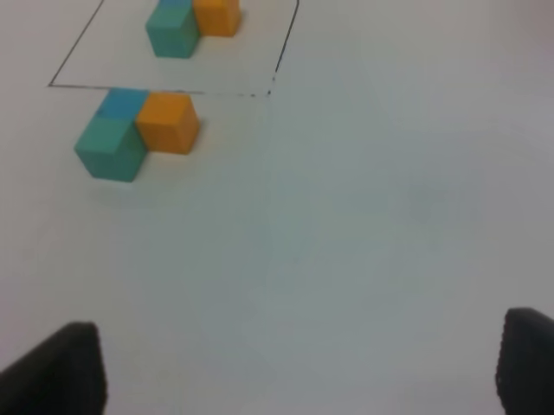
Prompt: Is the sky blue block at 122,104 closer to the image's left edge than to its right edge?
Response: yes

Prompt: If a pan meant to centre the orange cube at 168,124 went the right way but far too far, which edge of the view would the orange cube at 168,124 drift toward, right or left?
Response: right

